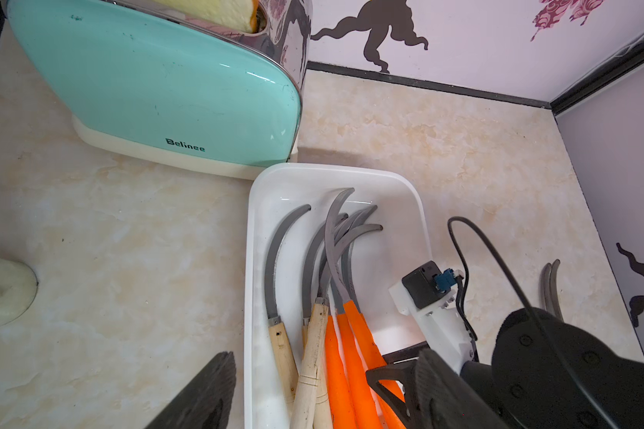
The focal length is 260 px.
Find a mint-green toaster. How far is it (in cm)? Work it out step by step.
Location: (180, 92)
Edge pixels: (52, 89), (301, 89)
Size in the image = 301 - 52 = 249 px
Real size: about 23.8 cm
Depth = focal length * real size / size in the image = 260 * 23.8 / 249 = 24.9 cm
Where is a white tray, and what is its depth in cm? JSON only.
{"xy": [390, 252], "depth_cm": 41.6}
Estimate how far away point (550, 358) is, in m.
0.14
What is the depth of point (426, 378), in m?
0.09
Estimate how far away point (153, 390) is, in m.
0.28
